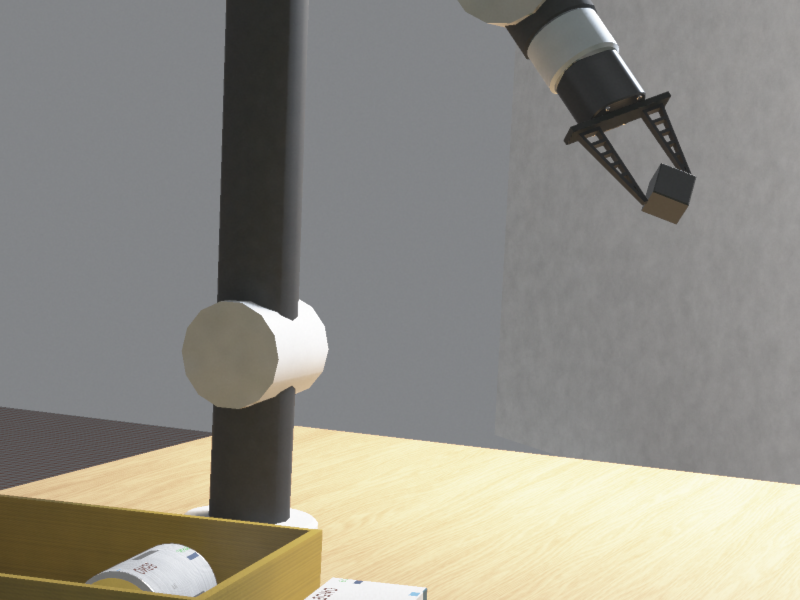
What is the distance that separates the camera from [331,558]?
174.0 cm

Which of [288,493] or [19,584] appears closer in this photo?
[19,584]

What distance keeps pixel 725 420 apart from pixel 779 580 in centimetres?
374.1

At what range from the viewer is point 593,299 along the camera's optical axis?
607.0cm

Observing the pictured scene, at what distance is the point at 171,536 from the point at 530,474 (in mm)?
783

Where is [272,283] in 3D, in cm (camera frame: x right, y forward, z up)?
(-11.7, 168.9, 1.5)

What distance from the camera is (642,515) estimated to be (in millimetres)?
2021

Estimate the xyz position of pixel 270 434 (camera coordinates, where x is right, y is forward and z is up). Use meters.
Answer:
(-0.120, 1.702, -0.124)

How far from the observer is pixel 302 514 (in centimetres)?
176.5

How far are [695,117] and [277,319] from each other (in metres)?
4.055

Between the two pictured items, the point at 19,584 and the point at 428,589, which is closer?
the point at 19,584

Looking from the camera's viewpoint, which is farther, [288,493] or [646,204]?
[288,493]

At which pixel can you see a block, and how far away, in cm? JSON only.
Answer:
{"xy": [669, 193], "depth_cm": 154.9}

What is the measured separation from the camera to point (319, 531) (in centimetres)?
150.4

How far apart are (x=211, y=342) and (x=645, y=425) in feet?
13.898

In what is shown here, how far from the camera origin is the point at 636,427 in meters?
5.844

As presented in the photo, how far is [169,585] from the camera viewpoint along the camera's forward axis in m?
1.345

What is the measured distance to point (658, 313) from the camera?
5.739 metres
